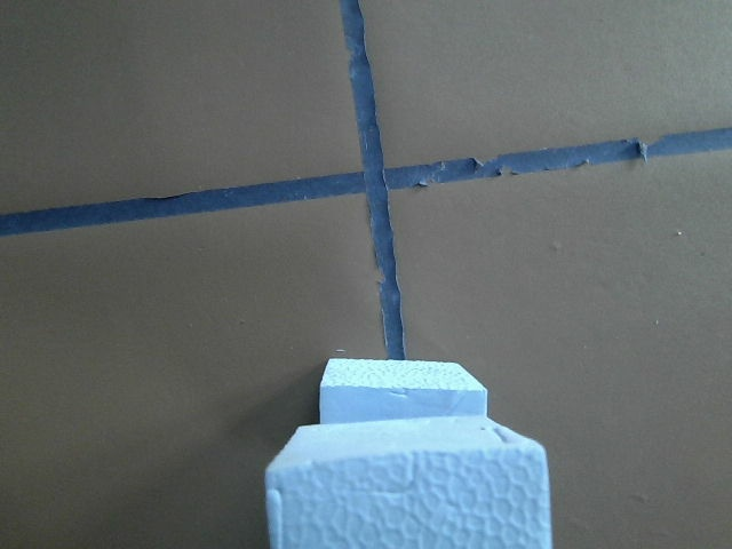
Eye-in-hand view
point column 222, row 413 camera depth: 24.5 cm
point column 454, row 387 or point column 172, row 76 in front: Point column 454, row 387
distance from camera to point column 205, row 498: 24.5 cm
